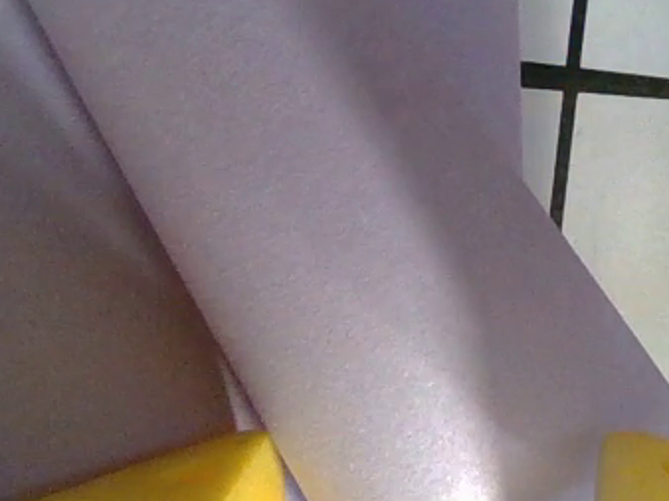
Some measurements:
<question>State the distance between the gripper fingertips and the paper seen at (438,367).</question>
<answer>approx 1.6 cm</answer>
